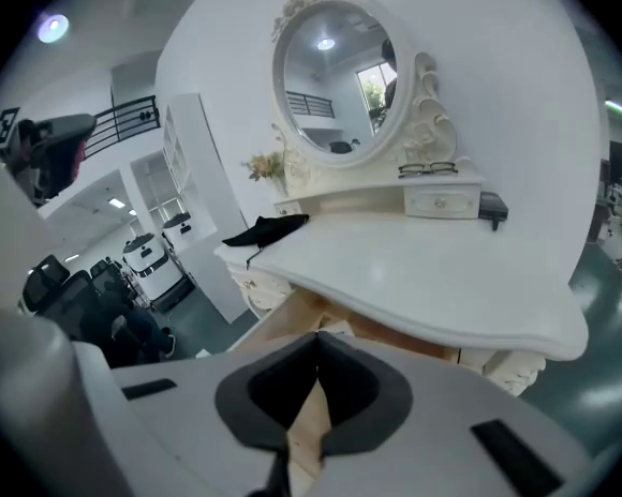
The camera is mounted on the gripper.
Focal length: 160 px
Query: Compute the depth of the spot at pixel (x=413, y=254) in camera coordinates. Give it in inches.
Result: Somewhere near 9.3 in.
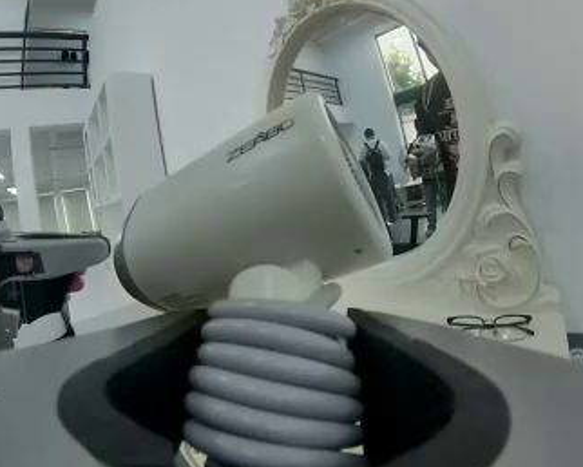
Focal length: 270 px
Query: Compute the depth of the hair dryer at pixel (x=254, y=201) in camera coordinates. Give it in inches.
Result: Somewhere near 3.8 in.
